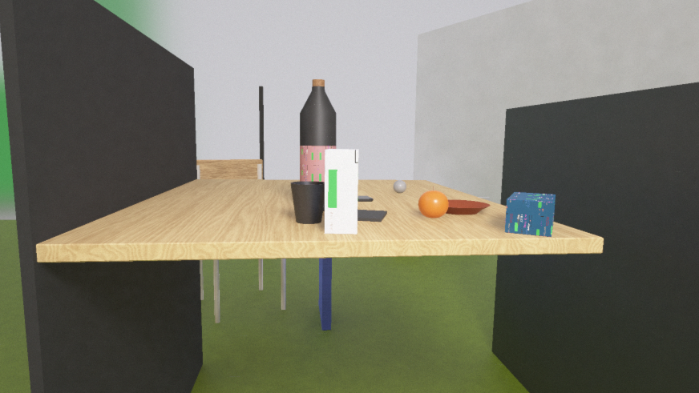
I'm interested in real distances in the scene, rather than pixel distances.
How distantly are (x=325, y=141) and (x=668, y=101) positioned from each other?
85.1cm

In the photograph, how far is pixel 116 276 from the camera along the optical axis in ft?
3.296

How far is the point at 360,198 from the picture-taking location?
122.2 centimetres

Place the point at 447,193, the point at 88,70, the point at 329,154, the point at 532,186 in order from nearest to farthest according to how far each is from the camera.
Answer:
the point at 329,154
the point at 88,70
the point at 447,193
the point at 532,186

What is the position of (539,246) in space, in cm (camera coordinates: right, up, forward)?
(34.2, -8.9, 79.5)

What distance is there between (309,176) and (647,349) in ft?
3.236

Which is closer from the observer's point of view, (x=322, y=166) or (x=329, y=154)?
(x=329, y=154)

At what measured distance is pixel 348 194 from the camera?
2.605ft

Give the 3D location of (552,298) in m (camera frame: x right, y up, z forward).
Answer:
(0.728, -0.367, 1.585)

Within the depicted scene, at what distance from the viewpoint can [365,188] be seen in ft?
5.105

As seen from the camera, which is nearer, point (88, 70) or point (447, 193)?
point (88, 70)

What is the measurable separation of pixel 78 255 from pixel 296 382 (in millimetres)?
1291

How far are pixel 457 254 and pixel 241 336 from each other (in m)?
1.699

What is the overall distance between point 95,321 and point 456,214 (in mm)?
808

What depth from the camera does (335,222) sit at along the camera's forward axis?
0.801m

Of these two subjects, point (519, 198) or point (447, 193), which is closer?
point (519, 198)

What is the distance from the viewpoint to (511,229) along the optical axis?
0.831m

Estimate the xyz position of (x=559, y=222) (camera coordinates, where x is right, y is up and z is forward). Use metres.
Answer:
(0.733, -0.089, 1.541)

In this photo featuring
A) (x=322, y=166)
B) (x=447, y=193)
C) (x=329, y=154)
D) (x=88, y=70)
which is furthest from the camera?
(x=447, y=193)

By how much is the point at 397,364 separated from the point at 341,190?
4.573 ft

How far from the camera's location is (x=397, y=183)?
141.0cm

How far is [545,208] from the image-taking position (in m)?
0.802

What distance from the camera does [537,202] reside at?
31.76 inches
